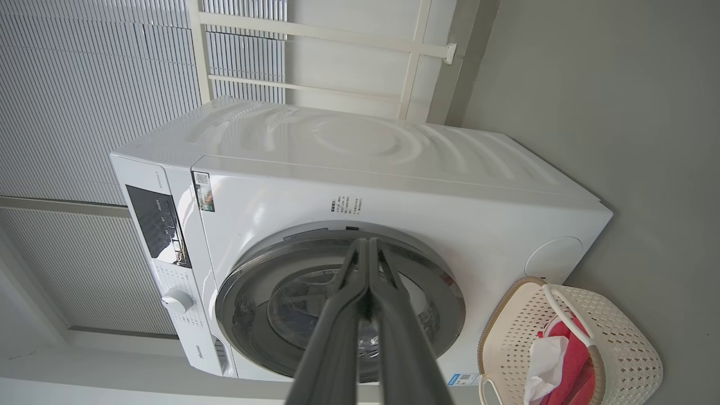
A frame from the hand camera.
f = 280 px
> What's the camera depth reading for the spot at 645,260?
~42.4 cm.
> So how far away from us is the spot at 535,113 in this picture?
~72.6 cm.
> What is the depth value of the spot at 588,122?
~55.7 cm.
